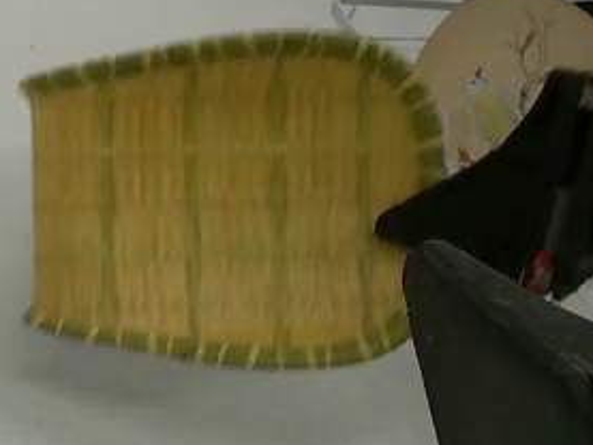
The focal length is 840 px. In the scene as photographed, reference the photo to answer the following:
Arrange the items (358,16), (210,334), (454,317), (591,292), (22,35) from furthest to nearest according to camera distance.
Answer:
(358,16) > (591,292) > (22,35) > (210,334) > (454,317)

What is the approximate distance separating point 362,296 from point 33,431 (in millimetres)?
188

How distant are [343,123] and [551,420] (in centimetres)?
33.7

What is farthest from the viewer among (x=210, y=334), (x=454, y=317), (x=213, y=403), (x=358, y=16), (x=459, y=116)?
(x=358, y=16)

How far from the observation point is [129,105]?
41.0 cm

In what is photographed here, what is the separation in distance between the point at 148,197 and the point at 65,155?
47 millimetres

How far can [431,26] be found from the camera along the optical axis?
0.926 metres

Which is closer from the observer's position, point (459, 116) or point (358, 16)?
point (459, 116)

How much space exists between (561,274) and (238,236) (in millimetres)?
153

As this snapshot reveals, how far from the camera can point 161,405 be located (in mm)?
489

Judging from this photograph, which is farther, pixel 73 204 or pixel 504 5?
pixel 504 5

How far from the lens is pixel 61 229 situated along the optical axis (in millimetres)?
411

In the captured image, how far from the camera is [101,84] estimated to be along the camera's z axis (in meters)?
0.406

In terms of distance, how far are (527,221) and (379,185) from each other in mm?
78

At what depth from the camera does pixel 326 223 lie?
433 mm

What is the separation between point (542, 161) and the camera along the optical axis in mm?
372

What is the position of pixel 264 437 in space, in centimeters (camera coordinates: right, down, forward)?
(-2.0, 12.8, 51.1)

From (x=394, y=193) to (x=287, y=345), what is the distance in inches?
3.62

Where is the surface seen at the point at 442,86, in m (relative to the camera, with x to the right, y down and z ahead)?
(0.118, -0.112, 0.695)

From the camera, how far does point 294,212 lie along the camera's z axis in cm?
43.2

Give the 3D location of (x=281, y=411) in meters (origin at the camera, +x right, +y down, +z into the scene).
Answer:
(-0.011, 0.116, 0.528)

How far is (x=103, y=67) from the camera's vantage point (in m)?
0.405

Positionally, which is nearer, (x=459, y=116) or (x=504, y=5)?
(x=504, y=5)
